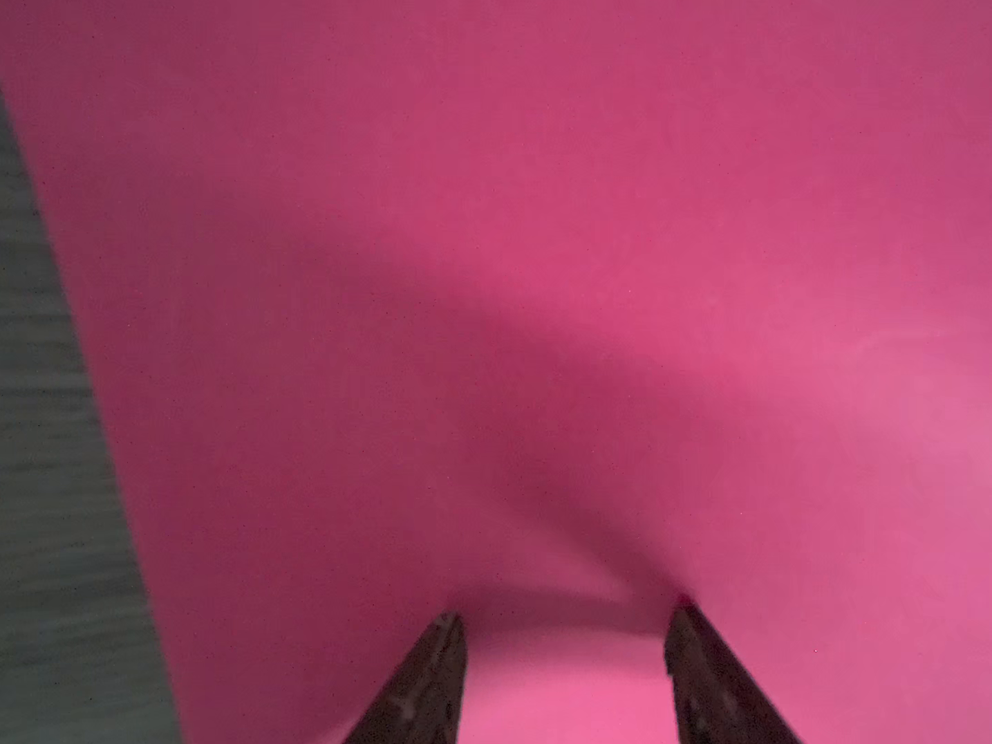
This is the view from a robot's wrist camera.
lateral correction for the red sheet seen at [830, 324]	Right: 4.2 centimetres.
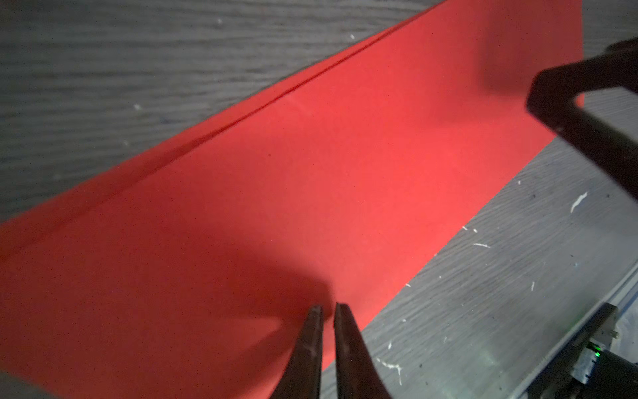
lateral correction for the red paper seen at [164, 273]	Left: 4.8 centimetres.
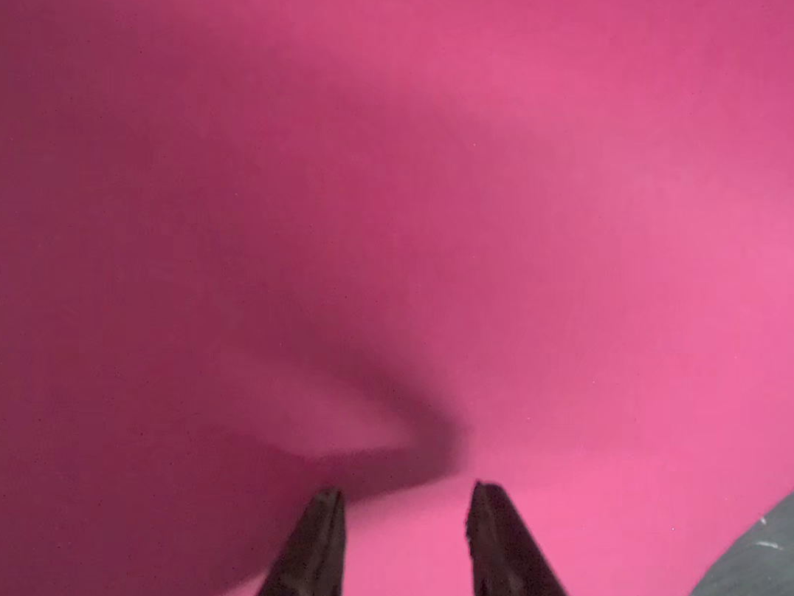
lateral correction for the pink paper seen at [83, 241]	Left: 4.3 centimetres.
